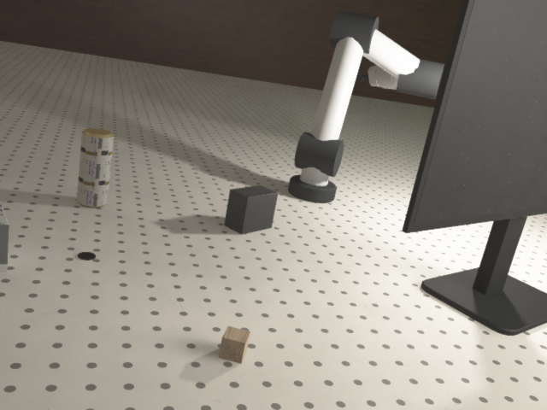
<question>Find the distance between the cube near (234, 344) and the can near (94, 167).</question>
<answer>490 mm.</answer>
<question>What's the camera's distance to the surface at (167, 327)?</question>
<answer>679 mm.</answer>
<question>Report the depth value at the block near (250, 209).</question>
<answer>1007 mm.</answer>
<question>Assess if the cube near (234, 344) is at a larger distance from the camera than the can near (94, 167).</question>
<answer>No.</answer>
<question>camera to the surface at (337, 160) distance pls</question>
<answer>1273 mm.</answer>
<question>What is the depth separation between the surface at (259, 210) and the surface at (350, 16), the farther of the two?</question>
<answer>258 mm.</answer>
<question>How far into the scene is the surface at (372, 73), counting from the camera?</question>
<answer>1484 mm.</answer>
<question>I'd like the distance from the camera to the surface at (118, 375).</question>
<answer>577 mm.</answer>
